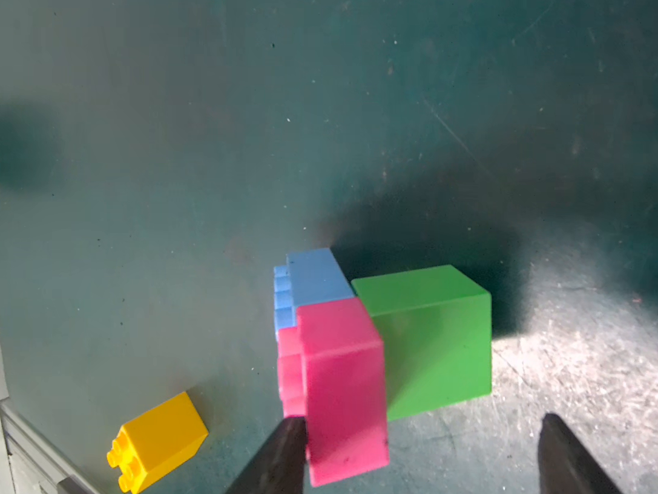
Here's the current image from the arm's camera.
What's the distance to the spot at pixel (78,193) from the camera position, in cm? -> 38.2
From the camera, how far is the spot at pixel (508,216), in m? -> 0.132
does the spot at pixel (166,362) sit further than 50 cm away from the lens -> no
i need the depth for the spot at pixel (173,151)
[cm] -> 27.1
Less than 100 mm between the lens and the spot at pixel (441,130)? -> no
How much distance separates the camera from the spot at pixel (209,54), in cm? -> 23.0
